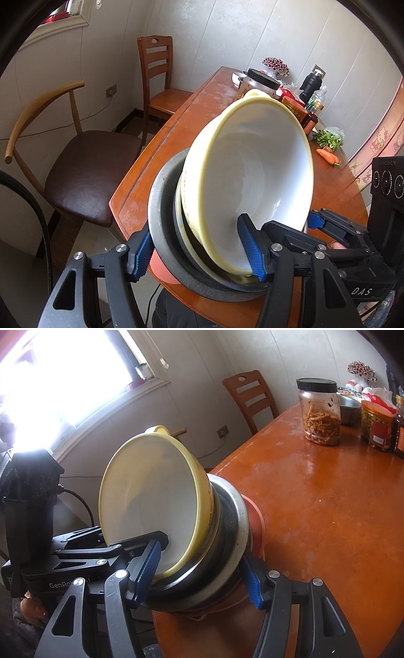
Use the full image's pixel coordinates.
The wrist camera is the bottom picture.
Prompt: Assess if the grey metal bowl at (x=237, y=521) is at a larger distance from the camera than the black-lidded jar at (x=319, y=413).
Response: No

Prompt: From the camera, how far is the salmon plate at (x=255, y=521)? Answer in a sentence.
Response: The camera's distance to the salmon plate at (x=255, y=521) comes out to 5.7 inches.

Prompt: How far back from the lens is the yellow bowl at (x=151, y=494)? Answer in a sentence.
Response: In camera coordinates, the yellow bowl at (x=151, y=494) has a depth of 5.9 inches.

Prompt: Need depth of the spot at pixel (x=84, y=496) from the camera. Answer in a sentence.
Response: Measured from the camera, the spot at pixel (x=84, y=496) is 27.1 inches away.

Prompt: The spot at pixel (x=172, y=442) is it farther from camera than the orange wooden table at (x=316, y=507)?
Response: No

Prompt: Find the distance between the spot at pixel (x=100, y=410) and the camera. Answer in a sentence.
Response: From where the picture was taken, the spot at pixel (x=100, y=410) is about 23.1 inches away.

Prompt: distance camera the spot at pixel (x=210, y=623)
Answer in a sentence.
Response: The spot at pixel (x=210, y=623) lies at roughly 5.2 inches from the camera.

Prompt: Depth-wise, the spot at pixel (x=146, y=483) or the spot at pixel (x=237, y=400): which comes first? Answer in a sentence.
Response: Out of the spot at pixel (x=146, y=483) and the spot at pixel (x=237, y=400), closest to the camera is the spot at pixel (x=146, y=483).

